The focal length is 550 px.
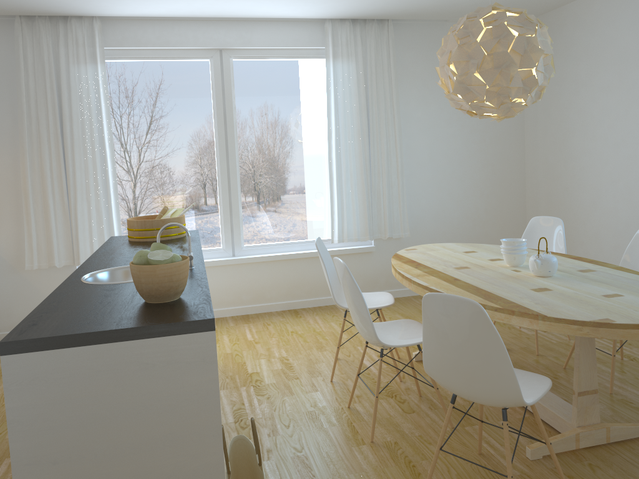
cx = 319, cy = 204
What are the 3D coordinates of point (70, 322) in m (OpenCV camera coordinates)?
(-0.78, 0.37, 1.72)

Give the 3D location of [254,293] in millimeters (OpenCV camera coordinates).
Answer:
(-613, 835, 5195)

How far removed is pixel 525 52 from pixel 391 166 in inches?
102

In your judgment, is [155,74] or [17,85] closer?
[17,85]

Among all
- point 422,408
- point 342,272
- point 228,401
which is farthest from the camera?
point 228,401

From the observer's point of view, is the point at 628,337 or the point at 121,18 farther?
the point at 121,18

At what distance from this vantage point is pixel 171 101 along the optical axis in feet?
16.4

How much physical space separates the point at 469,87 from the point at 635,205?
7.66 feet

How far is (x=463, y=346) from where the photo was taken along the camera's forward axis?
6.73ft

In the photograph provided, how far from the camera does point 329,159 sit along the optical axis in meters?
5.25

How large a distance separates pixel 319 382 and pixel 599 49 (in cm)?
357

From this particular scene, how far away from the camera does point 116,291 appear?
83.9 inches

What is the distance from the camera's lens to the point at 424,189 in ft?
18.1

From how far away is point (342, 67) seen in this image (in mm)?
5159

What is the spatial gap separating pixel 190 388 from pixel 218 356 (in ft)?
8.16

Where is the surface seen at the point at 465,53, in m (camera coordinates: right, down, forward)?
(0.77, -0.80, 2.90)

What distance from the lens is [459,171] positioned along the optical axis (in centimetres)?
560

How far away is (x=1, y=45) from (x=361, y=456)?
424cm

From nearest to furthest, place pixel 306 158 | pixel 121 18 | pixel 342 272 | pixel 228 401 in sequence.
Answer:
pixel 342 272 < pixel 228 401 < pixel 121 18 < pixel 306 158

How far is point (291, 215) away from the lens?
17.5 ft

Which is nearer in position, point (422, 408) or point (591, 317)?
point (591, 317)

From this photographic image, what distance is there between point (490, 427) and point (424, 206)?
9.60 ft

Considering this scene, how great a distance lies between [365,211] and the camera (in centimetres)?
525
